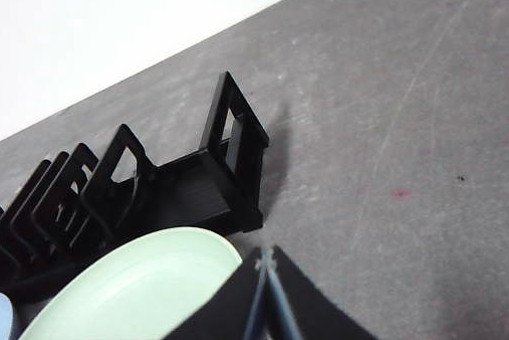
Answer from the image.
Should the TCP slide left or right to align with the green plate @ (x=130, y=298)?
left
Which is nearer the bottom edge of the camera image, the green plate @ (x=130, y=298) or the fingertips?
the green plate @ (x=130, y=298)
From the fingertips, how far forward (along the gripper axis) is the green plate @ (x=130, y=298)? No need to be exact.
approx. 17 cm
